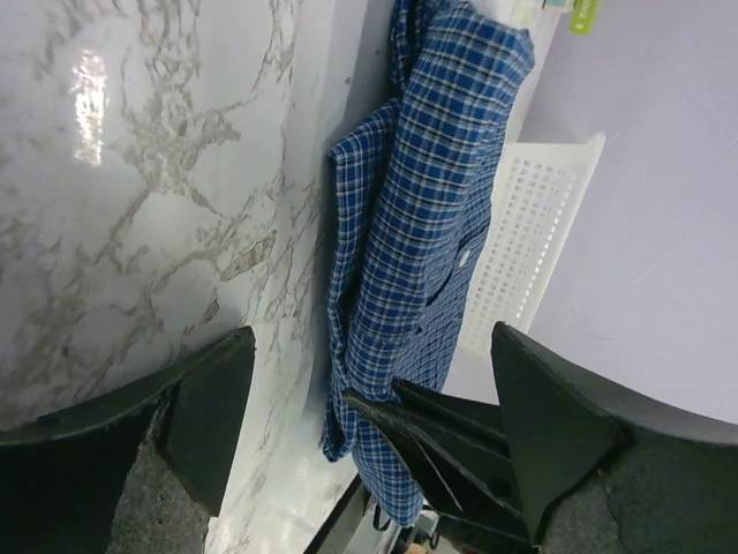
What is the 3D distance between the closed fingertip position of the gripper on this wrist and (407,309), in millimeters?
38

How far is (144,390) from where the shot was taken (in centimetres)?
9.0

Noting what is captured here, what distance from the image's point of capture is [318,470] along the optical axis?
12.49 inches

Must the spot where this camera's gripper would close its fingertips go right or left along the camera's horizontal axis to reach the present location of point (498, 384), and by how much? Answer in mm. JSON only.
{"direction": "right", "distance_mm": 39}

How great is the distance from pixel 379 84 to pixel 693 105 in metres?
0.67

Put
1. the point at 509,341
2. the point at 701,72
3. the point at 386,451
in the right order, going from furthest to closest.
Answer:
the point at 701,72, the point at 386,451, the point at 509,341

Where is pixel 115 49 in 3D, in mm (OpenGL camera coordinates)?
(-47, 41, -80)

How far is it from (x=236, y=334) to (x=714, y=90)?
0.78 metres

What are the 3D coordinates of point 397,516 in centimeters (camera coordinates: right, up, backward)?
(1.2, -12.7, -24.0)

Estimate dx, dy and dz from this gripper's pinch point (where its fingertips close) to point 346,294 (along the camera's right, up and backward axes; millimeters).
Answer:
(-11, 12, -45)

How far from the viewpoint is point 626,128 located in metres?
0.69

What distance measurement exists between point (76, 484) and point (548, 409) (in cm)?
8.7

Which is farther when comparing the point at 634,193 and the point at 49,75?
the point at 634,193

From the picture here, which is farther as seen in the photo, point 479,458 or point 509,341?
point 479,458

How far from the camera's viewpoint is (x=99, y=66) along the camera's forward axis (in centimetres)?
7.9

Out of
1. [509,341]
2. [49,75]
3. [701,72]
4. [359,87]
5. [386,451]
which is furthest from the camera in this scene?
[701,72]

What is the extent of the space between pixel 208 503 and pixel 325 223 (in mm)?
111

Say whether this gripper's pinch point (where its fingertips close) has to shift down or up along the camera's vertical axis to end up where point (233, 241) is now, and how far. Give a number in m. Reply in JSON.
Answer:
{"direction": "up", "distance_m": 0.029}

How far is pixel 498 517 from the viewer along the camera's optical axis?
0.19 m

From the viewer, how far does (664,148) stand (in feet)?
2.21

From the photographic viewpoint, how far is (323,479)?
0.34m

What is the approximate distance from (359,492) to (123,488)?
18.72 inches

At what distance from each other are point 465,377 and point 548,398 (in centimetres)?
84.5

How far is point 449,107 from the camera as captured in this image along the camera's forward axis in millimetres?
152

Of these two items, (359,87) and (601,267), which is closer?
(359,87)

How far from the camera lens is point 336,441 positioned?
0.828 feet

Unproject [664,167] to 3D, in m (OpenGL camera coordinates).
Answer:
(0.441, 0.168, -0.681)
